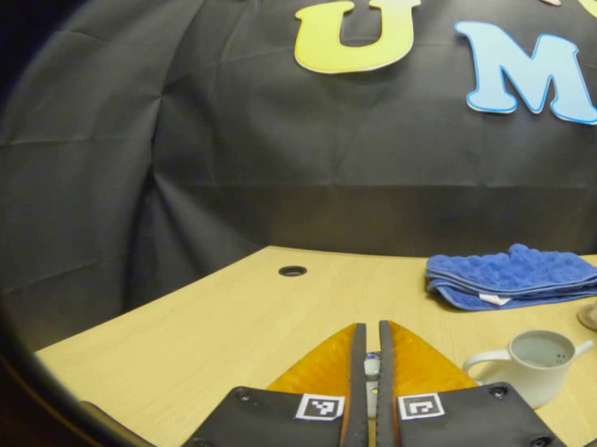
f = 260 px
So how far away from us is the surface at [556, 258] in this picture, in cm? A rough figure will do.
Approximately 31 centimeters.
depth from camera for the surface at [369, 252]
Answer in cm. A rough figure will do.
Approximately 59 centimeters.
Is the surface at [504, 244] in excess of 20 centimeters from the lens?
Yes.
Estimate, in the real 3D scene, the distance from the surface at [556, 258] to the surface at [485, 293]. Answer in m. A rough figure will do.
Approximately 0.21 meters.
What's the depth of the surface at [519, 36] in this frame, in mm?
Approximately 306 millimeters.
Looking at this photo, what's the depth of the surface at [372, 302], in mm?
Approximately 371 millimeters.
